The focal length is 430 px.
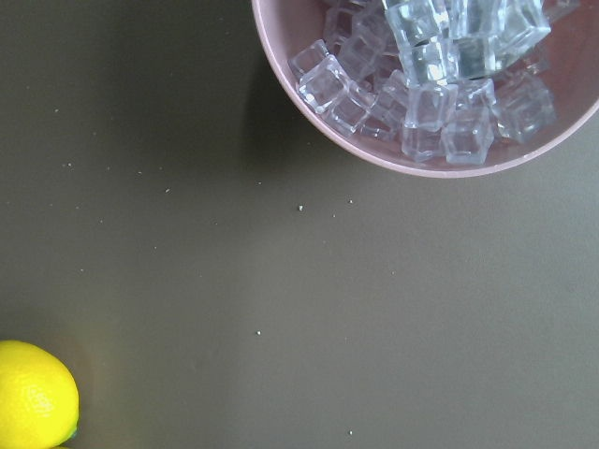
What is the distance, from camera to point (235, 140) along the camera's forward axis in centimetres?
31.6

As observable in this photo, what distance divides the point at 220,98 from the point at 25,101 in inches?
5.58

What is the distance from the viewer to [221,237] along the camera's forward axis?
32.3cm

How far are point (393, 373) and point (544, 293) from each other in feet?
0.423

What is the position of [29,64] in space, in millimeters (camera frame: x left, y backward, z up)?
(196, -311, 115)

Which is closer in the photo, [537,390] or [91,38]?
[91,38]

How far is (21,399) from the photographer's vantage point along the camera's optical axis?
0.906ft

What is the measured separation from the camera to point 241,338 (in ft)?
1.081

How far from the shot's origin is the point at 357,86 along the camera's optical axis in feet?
0.840

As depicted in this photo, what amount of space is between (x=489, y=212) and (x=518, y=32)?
137 millimetres

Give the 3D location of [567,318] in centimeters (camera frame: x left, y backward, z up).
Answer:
(-20.3, -32.8, -7.2)

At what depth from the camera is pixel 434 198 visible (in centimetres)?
32.0

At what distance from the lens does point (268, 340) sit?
1.081 ft

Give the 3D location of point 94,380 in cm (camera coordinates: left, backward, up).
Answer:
(15.8, -33.2, -12.1)

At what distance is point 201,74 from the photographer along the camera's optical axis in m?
0.312

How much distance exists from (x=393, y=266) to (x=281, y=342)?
10.3cm

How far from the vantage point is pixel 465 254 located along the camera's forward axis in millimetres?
324

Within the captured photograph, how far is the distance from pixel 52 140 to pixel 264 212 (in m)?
0.163

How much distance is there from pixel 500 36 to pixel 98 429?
0.383 meters
